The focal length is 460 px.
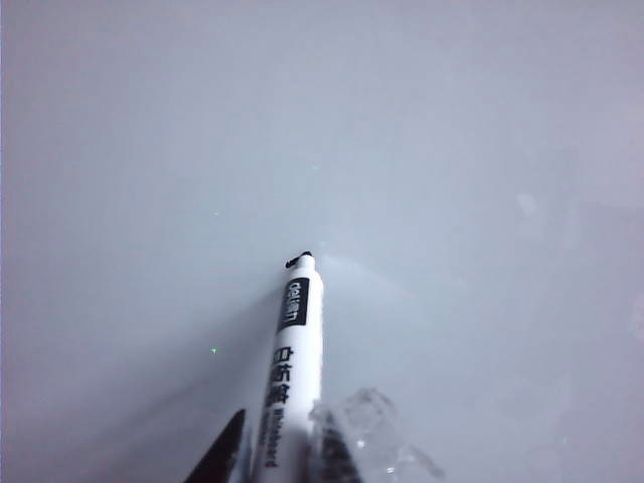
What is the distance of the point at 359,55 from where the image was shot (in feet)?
0.580

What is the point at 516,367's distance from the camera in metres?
0.168

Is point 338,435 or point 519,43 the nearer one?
point 338,435

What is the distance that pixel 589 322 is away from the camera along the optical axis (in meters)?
0.160

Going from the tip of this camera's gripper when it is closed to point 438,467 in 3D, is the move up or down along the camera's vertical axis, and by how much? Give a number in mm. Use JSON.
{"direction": "down", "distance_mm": 52}

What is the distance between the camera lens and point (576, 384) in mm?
163

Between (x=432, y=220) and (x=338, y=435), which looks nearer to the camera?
(x=338, y=435)

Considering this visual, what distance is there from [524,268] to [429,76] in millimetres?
79

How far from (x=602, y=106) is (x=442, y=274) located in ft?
0.258

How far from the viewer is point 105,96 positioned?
7.66 inches

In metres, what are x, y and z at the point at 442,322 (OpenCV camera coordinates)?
(0.044, 0.032, 0.176)

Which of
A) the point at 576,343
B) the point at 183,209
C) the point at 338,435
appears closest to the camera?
the point at 338,435

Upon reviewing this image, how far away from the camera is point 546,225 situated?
0.163 metres

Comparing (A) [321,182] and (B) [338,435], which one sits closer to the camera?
(B) [338,435]

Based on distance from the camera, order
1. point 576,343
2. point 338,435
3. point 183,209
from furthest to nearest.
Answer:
point 183,209 > point 576,343 > point 338,435

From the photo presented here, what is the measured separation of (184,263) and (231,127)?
62 millimetres

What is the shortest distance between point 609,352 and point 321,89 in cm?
14.2

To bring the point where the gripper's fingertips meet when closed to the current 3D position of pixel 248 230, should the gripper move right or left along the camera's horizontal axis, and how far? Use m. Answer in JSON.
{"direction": "left", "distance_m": 0.025}

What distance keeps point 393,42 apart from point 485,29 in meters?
0.033

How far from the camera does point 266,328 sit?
19.6 cm

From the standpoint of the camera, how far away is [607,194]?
0.156m

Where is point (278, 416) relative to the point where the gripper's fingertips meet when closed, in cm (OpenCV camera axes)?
(-0.2, 0.2, 0.7)

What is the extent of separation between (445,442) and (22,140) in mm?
219

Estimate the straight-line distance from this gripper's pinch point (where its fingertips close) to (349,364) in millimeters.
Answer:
95

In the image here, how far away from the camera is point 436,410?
17.8 centimetres

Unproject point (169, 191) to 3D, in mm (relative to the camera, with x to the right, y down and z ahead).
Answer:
(-68, -21, 198)

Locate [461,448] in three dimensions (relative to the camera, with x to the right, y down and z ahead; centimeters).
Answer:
(5.1, 8.0, 17.6)
